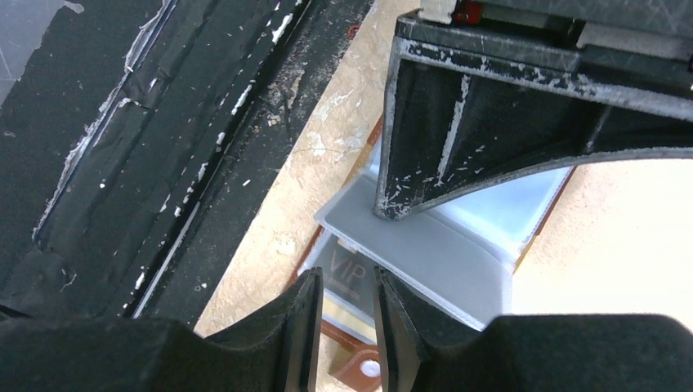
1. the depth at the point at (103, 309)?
19cm
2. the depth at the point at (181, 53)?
19cm
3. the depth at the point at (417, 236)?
16cm
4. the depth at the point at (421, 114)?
12cm
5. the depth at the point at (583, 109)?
10cm
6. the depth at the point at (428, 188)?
14cm
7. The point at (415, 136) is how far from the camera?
12cm
